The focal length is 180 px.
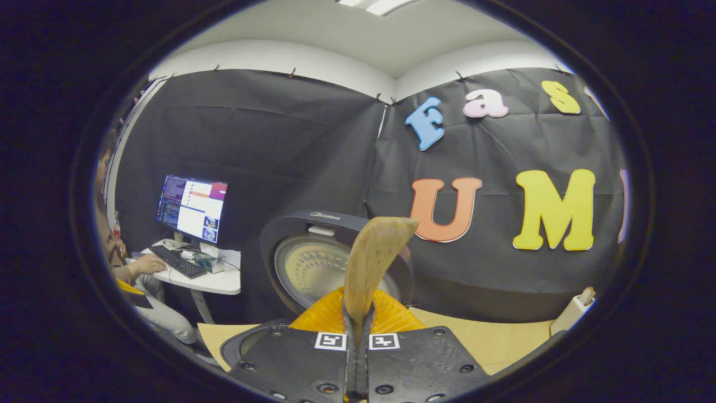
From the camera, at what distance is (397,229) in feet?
0.33

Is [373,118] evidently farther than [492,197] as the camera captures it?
Yes

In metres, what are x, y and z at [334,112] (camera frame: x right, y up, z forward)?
(-0.137, 0.816, 1.073)

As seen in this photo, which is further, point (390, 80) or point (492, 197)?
point (390, 80)

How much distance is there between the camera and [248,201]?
1108 millimetres

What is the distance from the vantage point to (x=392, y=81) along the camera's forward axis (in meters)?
1.68

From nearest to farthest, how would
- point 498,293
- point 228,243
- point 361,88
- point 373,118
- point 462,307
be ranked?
point 498,293 < point 462,307 < point 228,243 < point 373,118 < point 361,88

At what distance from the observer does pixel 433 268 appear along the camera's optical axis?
0.68 m

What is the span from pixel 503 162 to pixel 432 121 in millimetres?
518

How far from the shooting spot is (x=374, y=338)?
0.221 ft

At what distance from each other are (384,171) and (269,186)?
28.23 inches

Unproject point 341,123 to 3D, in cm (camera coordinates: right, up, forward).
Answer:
(-8.9, 70.8, 109.1)

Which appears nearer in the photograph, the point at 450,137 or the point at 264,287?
the point at 450,137

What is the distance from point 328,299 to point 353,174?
102.0cm

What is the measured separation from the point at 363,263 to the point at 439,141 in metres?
0.94

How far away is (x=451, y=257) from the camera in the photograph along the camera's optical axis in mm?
632

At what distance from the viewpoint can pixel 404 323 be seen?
3.31 inches

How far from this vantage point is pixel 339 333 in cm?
7.7

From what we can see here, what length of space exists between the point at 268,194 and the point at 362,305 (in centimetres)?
114.8

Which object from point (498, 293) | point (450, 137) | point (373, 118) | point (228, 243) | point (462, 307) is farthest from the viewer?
point (373, 118)

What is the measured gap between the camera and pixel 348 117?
1.12 m

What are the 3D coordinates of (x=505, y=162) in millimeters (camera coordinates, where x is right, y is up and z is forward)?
(582, 243, 507)

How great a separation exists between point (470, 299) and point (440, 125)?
3.109 feet
